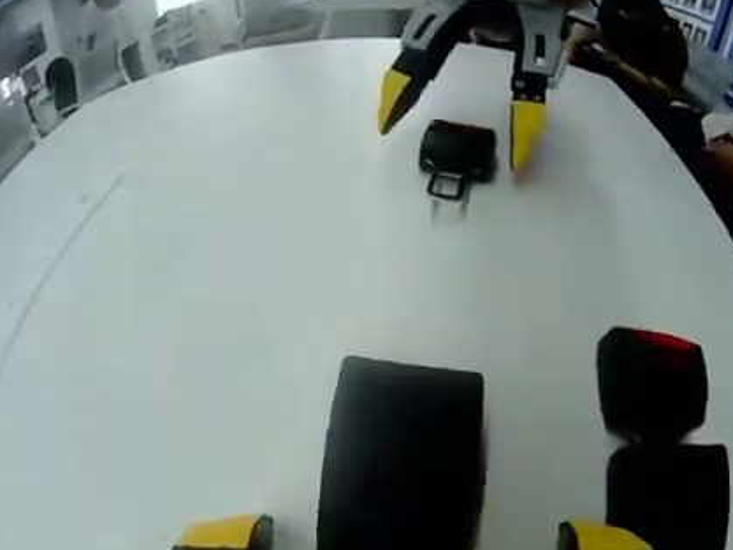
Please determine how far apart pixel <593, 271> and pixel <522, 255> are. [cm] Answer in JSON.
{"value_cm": 4.6}
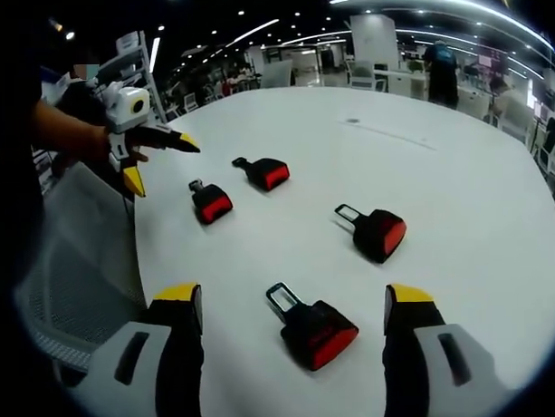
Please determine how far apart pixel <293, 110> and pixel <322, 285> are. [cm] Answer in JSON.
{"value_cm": 68.7}
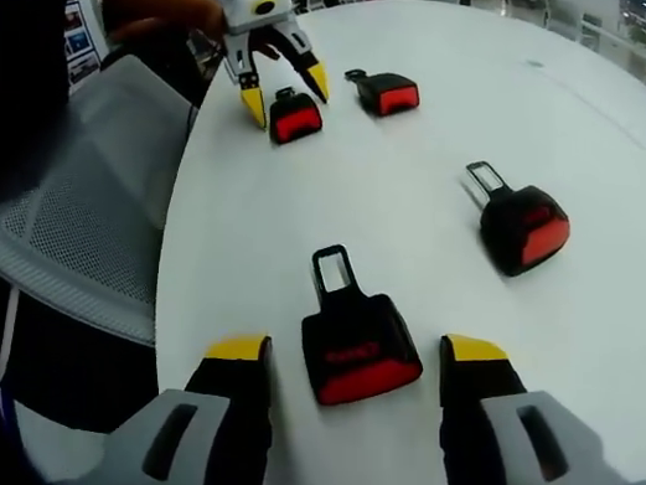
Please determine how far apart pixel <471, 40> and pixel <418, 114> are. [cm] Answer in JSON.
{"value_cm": 41.7}
